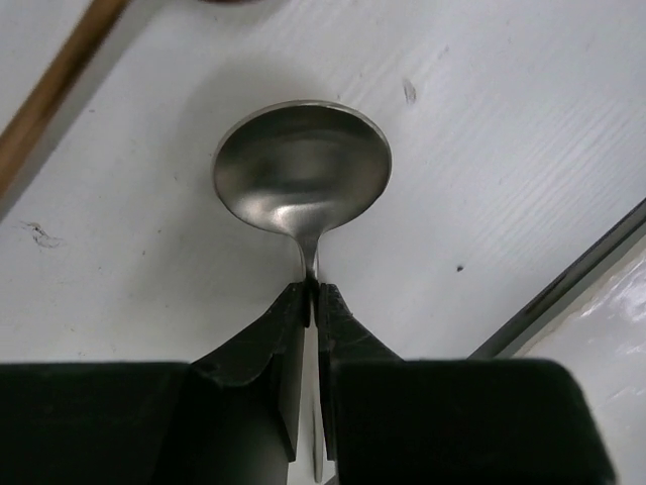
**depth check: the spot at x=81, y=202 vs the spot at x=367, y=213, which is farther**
The spot at x=367, y=213.

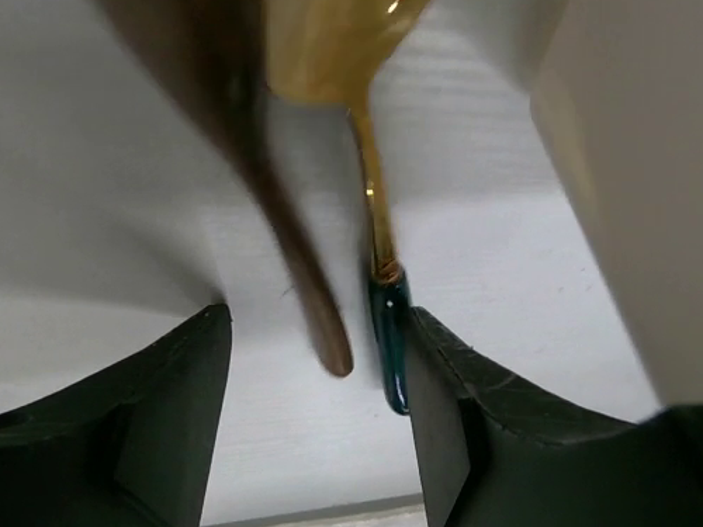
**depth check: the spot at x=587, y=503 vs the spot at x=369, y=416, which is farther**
The spot at x=369, y=416.

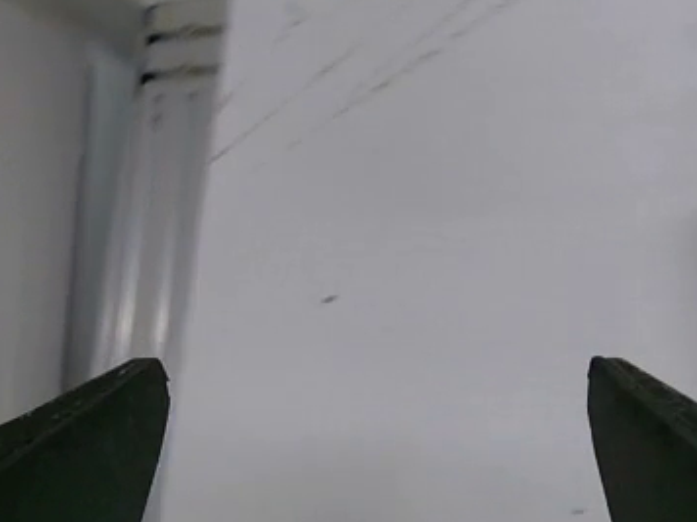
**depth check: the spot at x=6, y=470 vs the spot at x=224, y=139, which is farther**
The spot at x=224, y=139.

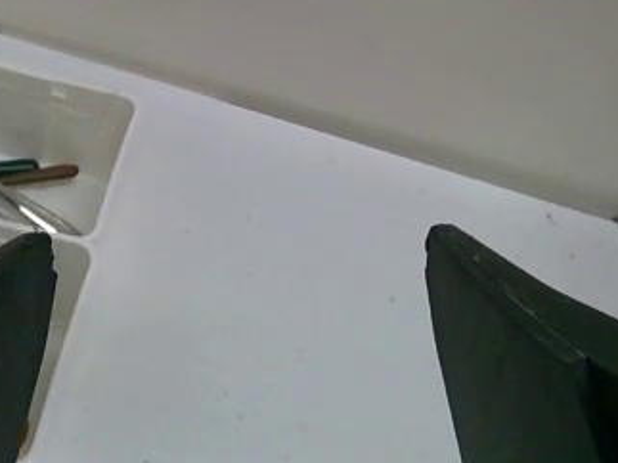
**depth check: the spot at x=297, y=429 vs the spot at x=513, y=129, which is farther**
The spot at x=513, y=129.

